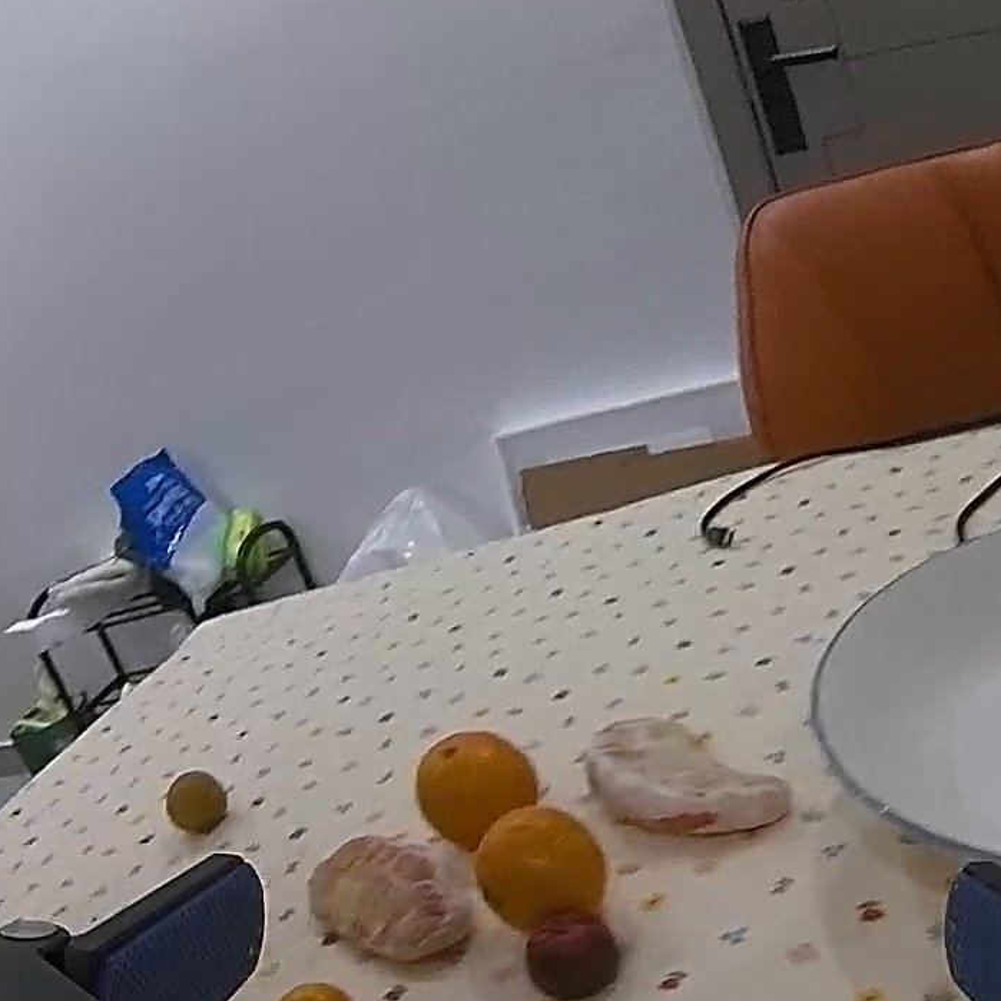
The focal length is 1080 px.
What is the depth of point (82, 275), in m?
1.928
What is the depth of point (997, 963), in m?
0.113
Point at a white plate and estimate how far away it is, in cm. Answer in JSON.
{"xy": [994, 702], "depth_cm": 33.4}
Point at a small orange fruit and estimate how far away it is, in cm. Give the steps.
Position in the image: (468, 774)
Opposite edges: (425, 818), (516, 748)
Apparent size = sqrt((516 - 425)^2 + (818 - 748)^2) = 115 px
Actual size ≈ 3.9 cm
Distance from the camera = focal length * actual size / apparent size = 1080 * 3.9 / 115 = 36.6 cm
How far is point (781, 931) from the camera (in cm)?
27.6
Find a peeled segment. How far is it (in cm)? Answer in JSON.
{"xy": [652, 774], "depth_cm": 33.8}
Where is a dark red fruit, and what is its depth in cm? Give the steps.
Position in the image: (572, 954)
Opposite edges: (526, 955), (619, 955)
Apparent size = 619 - 526 = 93 px
Actual size ≈ 2.5 cm
Distance from the camera = focal length * actual size / apparent size = 1080 * 2.5 / 93 = 29.0 cm
